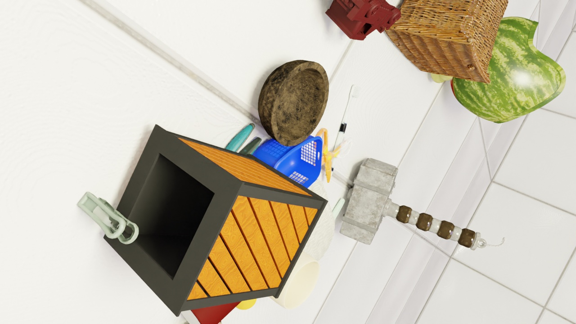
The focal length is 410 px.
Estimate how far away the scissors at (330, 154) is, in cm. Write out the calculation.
Edge pixels: (348, 141), (327, 182)
Real span across the view ~ 8.6 cm
Span in pixels = sqrt((348 - 327)**2 + (182 - 141)**2) = 46 px
Distance = focal length * real span / span in pixels = 410 * 8.6 / 46 = 76.7 cm
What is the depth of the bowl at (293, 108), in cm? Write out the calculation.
Edge pixels: (293, 60), (293, 146)
Real span across the view ~ 12.0 cm
Span in pixels = 146 - 60 = 86 px
Distance = focal length * real span / span in pixels = 410 * 12.0 / 86 = 57.2 cm
